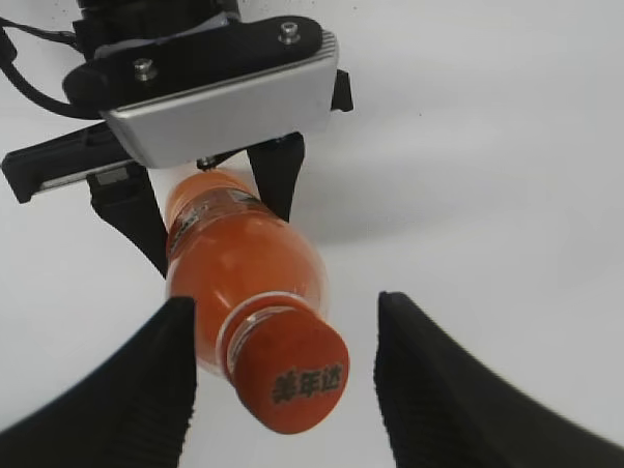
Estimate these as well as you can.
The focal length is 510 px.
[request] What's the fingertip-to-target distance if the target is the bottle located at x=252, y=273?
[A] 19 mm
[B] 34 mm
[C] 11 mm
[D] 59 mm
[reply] [B]
